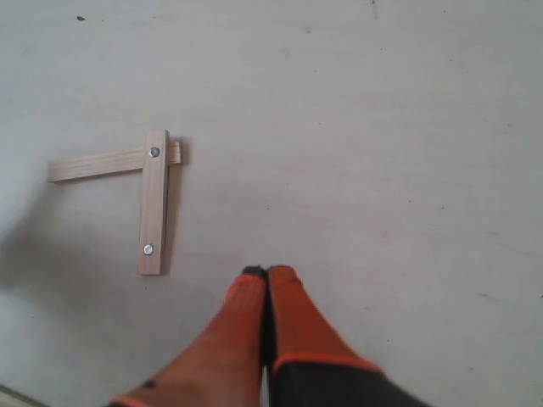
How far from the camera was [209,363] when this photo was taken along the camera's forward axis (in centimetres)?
7.0

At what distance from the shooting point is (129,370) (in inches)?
11.62

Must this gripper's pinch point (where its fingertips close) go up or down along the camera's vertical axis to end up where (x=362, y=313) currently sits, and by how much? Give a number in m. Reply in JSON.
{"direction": "down", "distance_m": 0.055}

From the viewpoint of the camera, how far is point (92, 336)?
0.305 m

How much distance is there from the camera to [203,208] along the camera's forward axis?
0.320 metres

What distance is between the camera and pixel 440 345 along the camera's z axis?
0.892 ft

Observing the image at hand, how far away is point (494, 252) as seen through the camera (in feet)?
0.927

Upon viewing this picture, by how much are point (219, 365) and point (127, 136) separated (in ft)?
1.000

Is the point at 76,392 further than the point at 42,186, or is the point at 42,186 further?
the point at 42,186

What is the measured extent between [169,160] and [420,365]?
0.230m

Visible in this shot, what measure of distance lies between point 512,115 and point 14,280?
392mm

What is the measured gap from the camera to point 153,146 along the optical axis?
330 mm

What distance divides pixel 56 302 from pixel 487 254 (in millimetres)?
310

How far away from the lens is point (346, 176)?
0.311 metres

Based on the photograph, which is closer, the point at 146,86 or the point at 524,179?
the point at 524,179

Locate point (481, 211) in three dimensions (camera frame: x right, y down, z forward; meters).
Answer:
(0.146, 0.018, 0.291)

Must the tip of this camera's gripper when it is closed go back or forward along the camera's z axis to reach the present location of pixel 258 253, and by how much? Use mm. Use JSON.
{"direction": "forward", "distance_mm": 184}

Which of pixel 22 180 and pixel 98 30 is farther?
pixel 98 30

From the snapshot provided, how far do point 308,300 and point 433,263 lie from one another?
8.61 inches

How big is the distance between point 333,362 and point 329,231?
23.2 cm

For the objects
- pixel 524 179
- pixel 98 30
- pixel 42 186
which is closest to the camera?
pixel 524 179

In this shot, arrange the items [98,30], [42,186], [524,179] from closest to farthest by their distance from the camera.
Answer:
[524,179], [42,186], [98,30]

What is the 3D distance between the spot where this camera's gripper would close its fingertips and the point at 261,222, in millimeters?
190

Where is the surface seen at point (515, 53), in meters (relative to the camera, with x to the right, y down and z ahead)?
(0.185, -0.099, 0.319)

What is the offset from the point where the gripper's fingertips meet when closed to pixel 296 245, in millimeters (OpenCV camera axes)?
(20, 12, 182)

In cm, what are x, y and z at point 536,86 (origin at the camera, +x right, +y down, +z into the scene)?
(19.5, -7.3, 31.0)

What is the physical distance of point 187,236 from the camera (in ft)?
1.035
